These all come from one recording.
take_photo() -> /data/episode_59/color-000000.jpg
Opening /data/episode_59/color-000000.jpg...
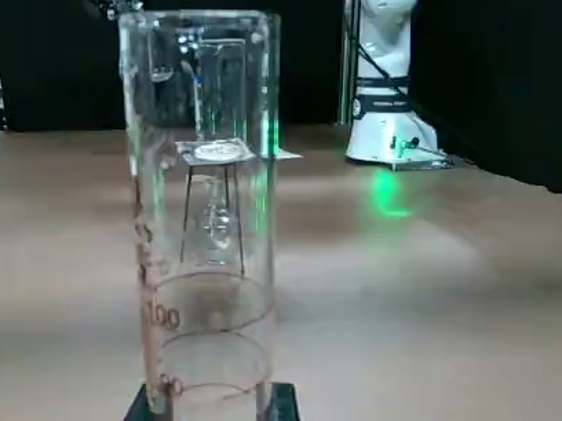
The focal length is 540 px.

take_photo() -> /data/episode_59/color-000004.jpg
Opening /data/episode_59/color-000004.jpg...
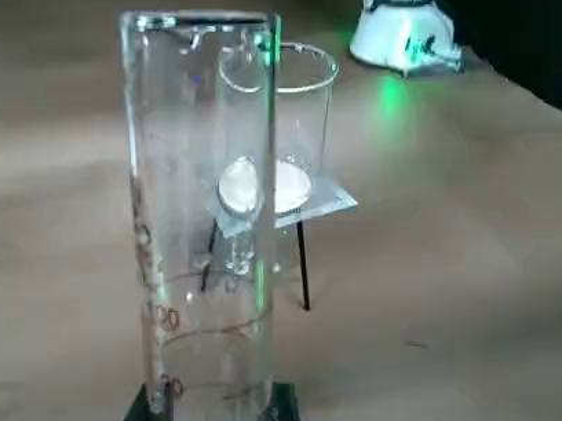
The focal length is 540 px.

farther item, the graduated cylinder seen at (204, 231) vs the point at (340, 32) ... the point at (340, 32)
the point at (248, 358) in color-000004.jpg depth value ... 4.6 inches
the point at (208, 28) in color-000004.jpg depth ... 3.9 inches
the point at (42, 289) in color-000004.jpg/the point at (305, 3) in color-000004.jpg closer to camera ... the point at (42, 289) in color-000004.jpg
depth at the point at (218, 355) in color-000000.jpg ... 4.6 inches
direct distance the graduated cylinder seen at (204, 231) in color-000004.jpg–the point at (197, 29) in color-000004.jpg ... 1.5 inches
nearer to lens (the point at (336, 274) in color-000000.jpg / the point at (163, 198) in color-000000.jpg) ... the point at (163, 198) in color-000000.jpg
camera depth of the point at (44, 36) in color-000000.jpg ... 61.1 inches
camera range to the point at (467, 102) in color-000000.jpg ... 47.7 inches
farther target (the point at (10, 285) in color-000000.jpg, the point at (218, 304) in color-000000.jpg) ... the point at (10, 285) in color-000000.jpg
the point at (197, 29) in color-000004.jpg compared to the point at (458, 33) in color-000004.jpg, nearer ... the point at (197, 29) in color-000004.jpg
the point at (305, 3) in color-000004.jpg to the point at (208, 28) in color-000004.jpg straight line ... 52.7 inches
